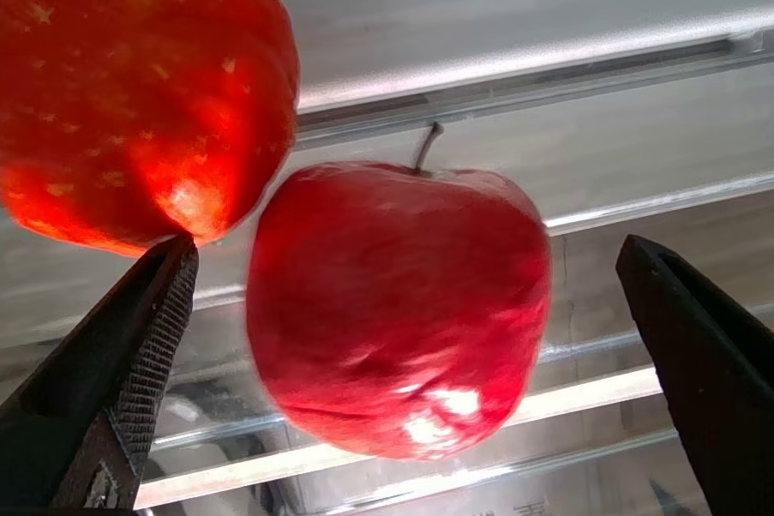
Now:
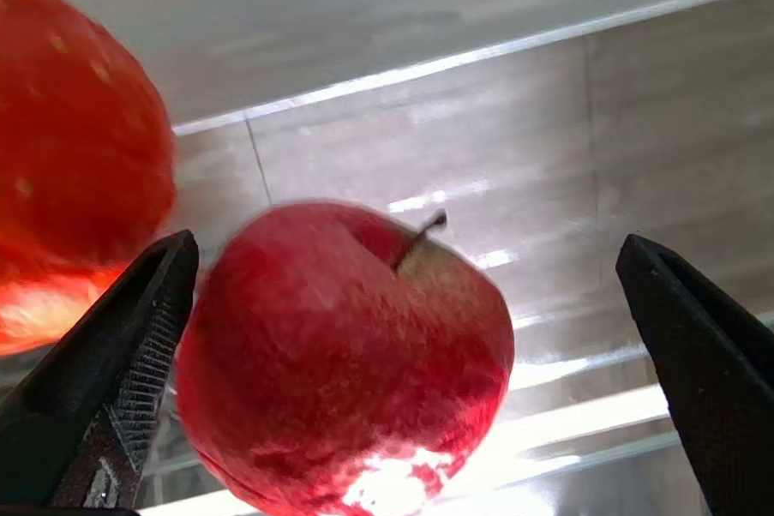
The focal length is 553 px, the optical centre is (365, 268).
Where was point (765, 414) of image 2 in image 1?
on the gripper
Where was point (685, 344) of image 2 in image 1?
on the gripper
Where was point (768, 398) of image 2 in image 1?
on the gripper
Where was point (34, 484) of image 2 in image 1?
on the gripper
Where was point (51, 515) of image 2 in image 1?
on the gripper
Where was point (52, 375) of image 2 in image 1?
on the gripper
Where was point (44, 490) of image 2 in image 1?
on the gripper
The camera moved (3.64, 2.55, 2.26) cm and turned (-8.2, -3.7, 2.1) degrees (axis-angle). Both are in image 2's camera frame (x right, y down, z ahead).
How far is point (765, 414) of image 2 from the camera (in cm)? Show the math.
Same point in image 1: it moves with the camera, so can't triangulate
Depth ≈ 7.6 cm
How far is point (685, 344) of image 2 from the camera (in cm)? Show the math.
Same point in image 1: it moves with the camera, so can't triangulate
Depth ≈ 9.5 cm
